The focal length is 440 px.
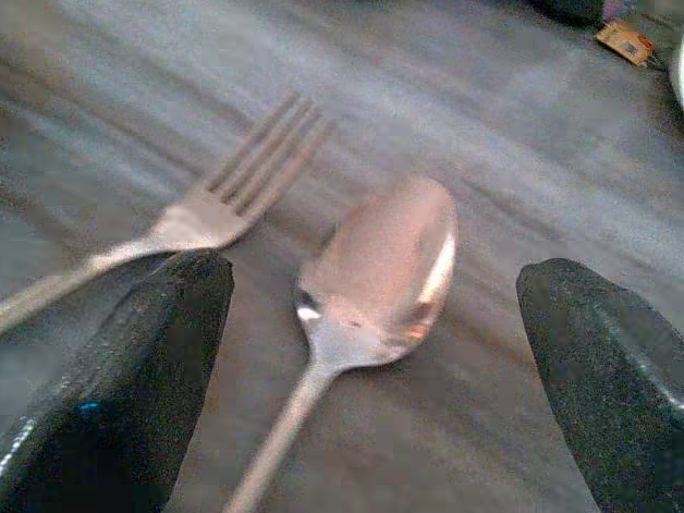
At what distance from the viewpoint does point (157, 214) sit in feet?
0.449

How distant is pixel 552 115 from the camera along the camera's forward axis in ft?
0.866

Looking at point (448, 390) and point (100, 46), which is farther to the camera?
point (100, 46)

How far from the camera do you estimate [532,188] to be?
0.205 metres

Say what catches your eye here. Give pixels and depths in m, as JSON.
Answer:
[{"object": "spoon", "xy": [362, 292], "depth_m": 0.122}]

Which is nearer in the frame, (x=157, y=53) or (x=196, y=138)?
(x=196, y=138)

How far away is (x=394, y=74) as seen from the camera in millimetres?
242

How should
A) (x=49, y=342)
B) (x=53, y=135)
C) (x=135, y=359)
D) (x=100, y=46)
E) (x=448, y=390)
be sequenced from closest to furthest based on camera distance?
1. (x=135, y=359)
2. (x=49, y=342)
3. (x=448, y=390)
4. (x=53, y=135)
5. (x=100, y=46)

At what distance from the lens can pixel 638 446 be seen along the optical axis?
62mm

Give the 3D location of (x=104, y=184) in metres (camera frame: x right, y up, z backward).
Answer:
(-0.076, 0.023, -0.139)

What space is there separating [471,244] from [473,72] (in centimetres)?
15.7

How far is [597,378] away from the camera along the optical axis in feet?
0.230

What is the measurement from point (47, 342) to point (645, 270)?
0.219 m

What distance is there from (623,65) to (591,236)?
0.263 meters

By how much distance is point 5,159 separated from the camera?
134mm

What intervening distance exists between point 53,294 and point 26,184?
0.139 feet

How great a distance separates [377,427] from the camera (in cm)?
11.3

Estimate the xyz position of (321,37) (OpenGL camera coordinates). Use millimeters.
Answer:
(-11, 126, -248)
